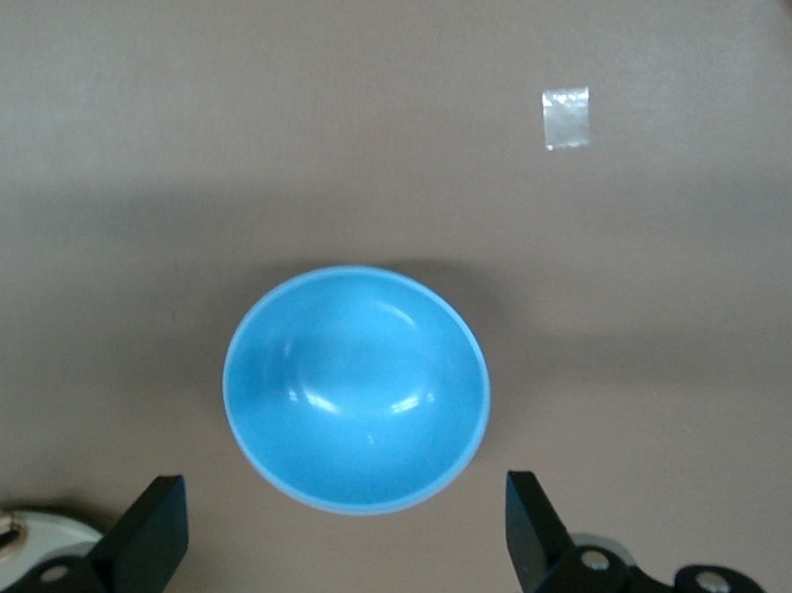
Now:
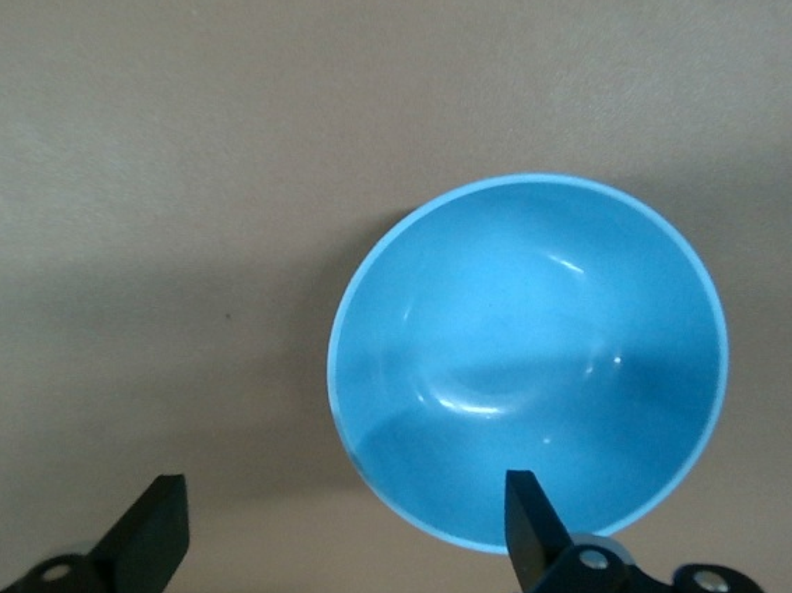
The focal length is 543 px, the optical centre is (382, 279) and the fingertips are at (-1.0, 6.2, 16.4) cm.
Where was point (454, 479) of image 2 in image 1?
[300, 453]
